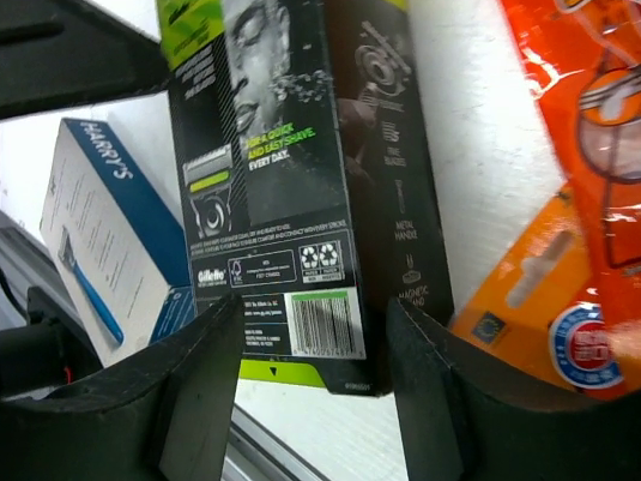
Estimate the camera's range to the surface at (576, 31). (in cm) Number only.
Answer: 13.8
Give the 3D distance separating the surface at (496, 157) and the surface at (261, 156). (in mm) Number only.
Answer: 84
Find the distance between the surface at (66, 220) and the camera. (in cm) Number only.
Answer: 35.3
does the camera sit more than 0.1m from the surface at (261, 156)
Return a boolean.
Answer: True
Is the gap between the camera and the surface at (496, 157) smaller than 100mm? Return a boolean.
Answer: False
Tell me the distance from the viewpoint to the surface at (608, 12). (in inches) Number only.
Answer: 5.2
